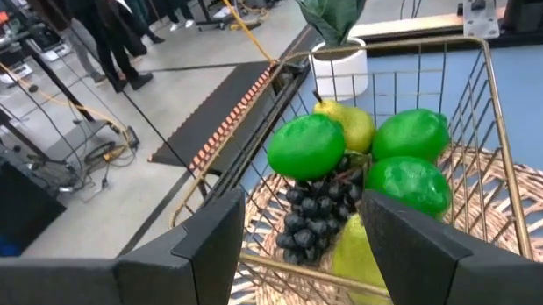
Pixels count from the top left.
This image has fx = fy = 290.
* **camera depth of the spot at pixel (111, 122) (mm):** 2600
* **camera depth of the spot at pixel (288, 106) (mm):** 523
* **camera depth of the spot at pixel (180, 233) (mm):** 72
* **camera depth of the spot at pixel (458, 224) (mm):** 274
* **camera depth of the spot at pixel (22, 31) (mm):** 2108
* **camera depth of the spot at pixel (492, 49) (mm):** 467
